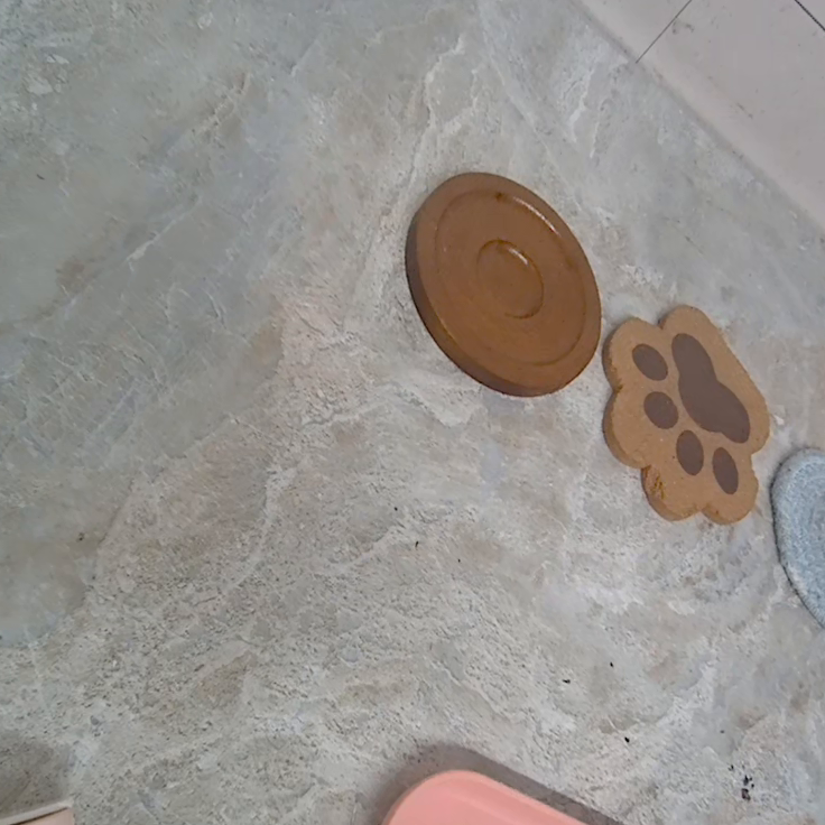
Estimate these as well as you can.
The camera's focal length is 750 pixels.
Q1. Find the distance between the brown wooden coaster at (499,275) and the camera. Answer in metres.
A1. 0.372 m

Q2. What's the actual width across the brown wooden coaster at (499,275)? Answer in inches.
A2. 4.3 in

